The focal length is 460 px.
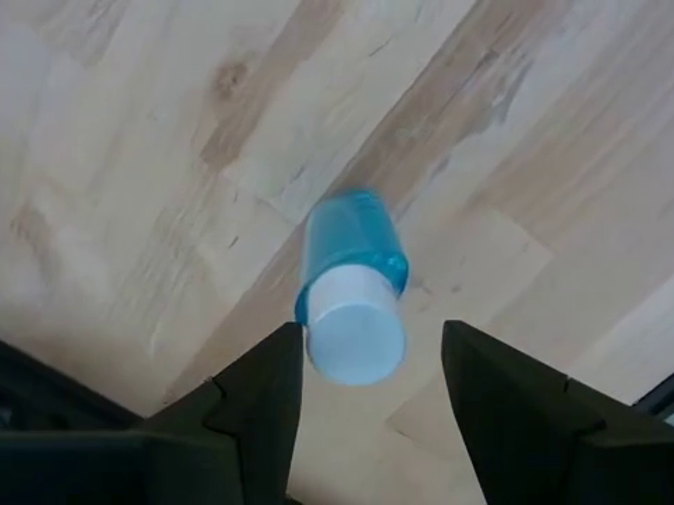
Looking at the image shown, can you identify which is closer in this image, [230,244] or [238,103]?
[238,103]

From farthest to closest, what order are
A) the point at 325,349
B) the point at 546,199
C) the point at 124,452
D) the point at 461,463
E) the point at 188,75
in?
the point at 461,463 > the point at 546,199 > the point at 188,75 > the point at 325,349 > the point at 124,452

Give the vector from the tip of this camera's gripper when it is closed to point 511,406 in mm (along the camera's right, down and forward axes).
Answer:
(20, 5, -36)

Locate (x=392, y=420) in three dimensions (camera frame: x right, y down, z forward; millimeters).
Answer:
(29, 88, 237)

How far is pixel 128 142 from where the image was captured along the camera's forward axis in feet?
0.588

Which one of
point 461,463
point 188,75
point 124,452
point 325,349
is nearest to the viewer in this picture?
point 124,452

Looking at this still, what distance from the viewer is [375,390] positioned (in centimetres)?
23.0

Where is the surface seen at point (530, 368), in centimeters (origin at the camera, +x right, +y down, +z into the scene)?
(3.4, 2.0, 7.9)

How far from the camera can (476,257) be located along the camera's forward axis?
0.202 metres

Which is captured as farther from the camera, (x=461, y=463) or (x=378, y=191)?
(x=461, y=463)

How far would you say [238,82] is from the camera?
6.76 inches

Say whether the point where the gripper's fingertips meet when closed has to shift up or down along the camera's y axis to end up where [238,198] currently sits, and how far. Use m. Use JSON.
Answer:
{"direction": "up", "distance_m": 0.043}

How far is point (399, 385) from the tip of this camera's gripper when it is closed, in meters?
0.129

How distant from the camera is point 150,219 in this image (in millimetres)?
192

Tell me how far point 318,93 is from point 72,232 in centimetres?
12.1

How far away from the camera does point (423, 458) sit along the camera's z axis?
0.245m

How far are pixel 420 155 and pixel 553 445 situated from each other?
13.9 centimetres

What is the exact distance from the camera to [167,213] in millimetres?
191

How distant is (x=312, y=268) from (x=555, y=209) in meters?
0.120

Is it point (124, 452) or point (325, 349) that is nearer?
point (124, 452)

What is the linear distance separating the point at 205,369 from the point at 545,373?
0.595ft

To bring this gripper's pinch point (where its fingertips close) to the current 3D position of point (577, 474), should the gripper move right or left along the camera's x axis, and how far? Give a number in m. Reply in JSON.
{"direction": "right", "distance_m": 0.023}

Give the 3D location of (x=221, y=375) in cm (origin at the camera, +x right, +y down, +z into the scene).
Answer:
(-1.9, 2.1, 7.6)

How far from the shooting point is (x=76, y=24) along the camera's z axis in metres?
0.163

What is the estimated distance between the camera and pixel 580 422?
0.061m

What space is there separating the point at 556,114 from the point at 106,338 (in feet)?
0.727

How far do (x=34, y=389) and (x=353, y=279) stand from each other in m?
0.183
